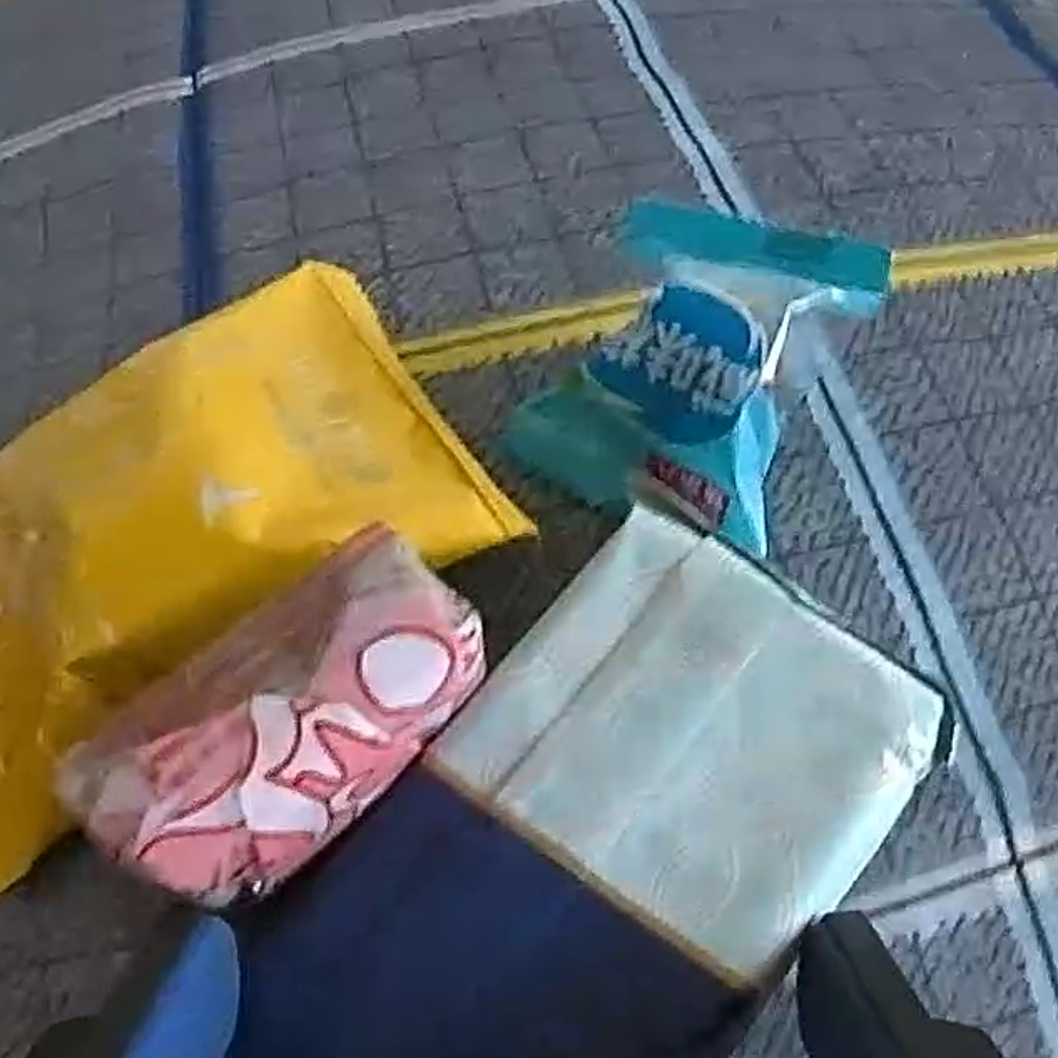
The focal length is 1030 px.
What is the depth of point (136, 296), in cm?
18.3
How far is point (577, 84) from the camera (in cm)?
20.1
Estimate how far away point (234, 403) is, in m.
0.149
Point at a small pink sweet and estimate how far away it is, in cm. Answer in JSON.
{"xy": [258, 746], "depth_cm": 11.0}
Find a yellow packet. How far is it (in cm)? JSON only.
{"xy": [183, 490], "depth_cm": 14.0}
